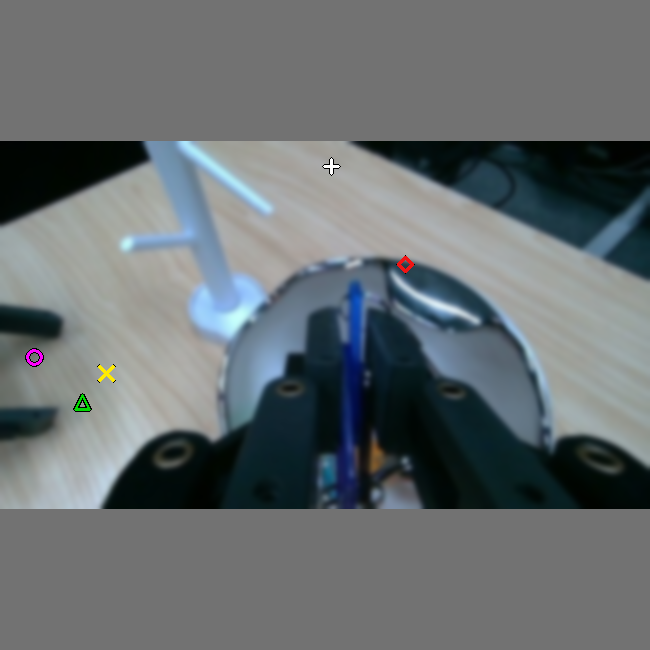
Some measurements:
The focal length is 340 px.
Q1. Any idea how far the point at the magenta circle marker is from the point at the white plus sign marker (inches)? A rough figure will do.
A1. 13

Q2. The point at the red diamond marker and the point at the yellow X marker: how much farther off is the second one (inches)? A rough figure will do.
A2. 4

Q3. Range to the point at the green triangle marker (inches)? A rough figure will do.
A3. 9

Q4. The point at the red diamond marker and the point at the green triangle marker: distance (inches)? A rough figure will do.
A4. 9

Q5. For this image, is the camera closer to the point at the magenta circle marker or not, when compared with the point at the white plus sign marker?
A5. Yes.

